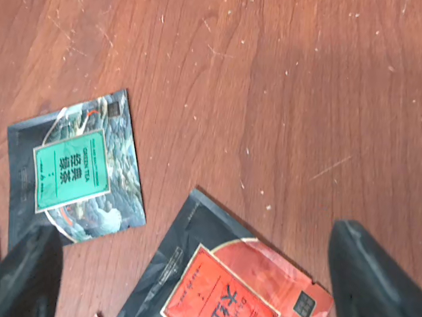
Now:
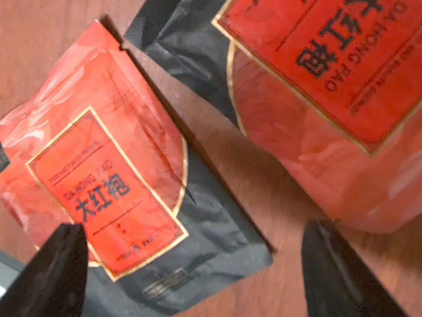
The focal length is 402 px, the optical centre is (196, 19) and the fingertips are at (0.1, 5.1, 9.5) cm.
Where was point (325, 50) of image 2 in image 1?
out of view
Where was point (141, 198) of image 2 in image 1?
out of view
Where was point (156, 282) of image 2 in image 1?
out of view
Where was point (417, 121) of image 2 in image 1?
out of view
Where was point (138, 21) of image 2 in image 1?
[121, 314]
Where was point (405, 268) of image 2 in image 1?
out of view
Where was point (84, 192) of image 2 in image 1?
out of view
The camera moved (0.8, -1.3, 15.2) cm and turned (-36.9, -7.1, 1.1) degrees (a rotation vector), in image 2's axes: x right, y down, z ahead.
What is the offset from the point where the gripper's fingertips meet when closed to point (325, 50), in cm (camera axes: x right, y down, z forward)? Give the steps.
Match in image 1: out of view, so can't triangulate
Depth by eye ~ 10.3 cm
Right of the camera = (x - centre x) * depth / focal length = (325 - 196) * 10.3 / 402 = 3.3 cm
Down from the camera = (y - centre y) * depth / focal length = (50 - 19) * 10.3 / 402 = 0.8 cm
From the fingertips = (right, down, depth) - fingertips = (3.3, 0.8, 10.3) - (0.1, 5.1, 9.5) = (3.2, -4.3, 0.8) cm
Between the fingers? no
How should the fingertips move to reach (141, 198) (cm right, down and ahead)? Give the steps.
Match in image 1: out of view, so can't triangulate
Depth by eye ~ 13.2 cm
Right of the camera ~ -1.8 cm
Down from the camera ~ 5.5 cm
From the fingertips = (right, down, depth) - fingertips = (-1.8, 5.5, 13.2) - (0.1, 5.1, 9.5) = (-1.9, 0.4, 3.7) cm
Between the fingers? no
